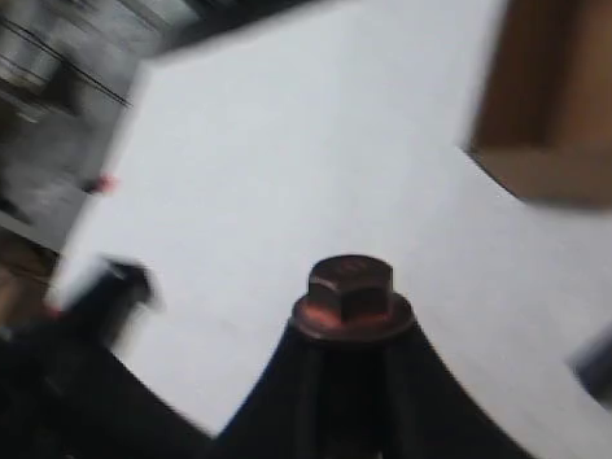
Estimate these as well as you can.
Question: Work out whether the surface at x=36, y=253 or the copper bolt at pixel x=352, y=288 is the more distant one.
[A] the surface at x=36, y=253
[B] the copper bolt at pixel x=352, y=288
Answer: A

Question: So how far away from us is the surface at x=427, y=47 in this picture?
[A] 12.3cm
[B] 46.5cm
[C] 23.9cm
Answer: B

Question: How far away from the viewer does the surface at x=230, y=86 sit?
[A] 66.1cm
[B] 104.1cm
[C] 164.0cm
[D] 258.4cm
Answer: A

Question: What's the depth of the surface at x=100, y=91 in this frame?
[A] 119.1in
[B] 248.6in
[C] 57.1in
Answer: A

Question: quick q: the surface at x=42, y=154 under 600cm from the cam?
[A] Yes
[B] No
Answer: A

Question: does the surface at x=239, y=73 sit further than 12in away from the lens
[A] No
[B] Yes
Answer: B

